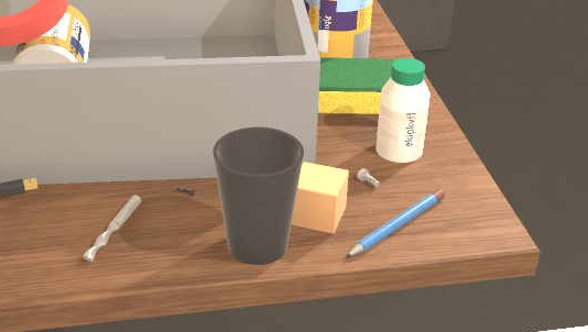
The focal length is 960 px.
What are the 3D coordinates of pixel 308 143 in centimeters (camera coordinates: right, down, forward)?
(1.4, -2.1, 89.5)

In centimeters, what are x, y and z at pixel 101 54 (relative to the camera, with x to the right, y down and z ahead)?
(-22.0, -12.8, 109.8)

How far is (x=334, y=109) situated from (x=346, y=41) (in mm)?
85

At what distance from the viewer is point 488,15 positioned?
2774 mm

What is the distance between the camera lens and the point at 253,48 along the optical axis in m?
1.118

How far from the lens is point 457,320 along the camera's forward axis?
1720 millimetres

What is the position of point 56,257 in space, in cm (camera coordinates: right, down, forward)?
(-19.9, 7.7, 80.0)

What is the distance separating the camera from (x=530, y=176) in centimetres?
210.6

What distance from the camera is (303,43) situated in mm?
875

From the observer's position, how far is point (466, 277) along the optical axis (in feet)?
2.724

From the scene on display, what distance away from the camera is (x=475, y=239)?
839 millimetres

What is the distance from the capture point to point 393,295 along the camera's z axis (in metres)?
1.770

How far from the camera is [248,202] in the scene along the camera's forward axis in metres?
0.756
